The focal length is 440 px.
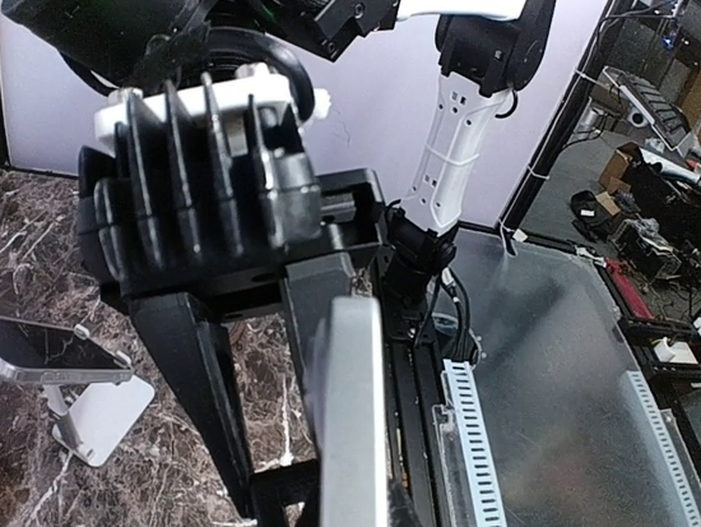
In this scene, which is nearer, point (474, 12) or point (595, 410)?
point (474, 12)

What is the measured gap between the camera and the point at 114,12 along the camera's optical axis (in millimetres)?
107

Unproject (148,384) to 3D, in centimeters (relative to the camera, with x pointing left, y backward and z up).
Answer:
(21.3, -41.7, -12.8)

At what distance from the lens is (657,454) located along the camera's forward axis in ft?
1.69

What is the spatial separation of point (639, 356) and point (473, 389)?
402mm

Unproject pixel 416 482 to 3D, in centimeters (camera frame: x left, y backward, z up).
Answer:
(-7.0, -42.3, -23.3)

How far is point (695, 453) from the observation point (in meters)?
0.53

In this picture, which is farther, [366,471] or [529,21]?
[529,21]

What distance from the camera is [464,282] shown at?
70.0 cm

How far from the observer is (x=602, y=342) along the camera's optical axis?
2.237ft

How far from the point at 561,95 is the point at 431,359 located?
1.643 feet

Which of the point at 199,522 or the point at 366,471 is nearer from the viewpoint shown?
the point at 366,471

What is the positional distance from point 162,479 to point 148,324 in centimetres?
32.8

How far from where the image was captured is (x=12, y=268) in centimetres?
46.7

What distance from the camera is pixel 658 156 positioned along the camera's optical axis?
3.12 m

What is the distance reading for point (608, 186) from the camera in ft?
11.09

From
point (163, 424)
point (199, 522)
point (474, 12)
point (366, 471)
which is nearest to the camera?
point (366, 471)

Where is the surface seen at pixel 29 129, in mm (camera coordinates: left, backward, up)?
(596, -637, 250)

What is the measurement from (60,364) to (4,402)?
224 mm

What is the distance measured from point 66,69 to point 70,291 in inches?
15.48

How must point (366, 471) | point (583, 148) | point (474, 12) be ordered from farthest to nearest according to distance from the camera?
point (583, 148) > point (474, 12) > point (366, 471)

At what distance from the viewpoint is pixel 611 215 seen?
2.88 metres

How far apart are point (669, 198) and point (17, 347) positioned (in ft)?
12.12
